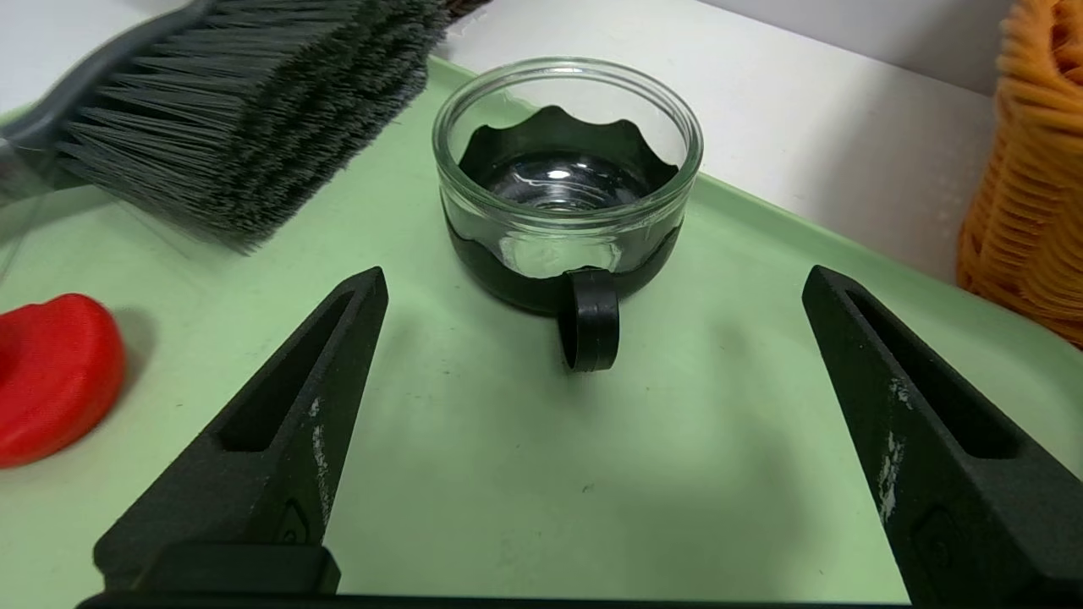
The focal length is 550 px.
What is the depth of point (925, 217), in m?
0.235
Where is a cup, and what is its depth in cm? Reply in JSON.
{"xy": [569, 138], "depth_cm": 19.3}
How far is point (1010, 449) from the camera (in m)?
0.079
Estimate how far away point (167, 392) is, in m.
0.163
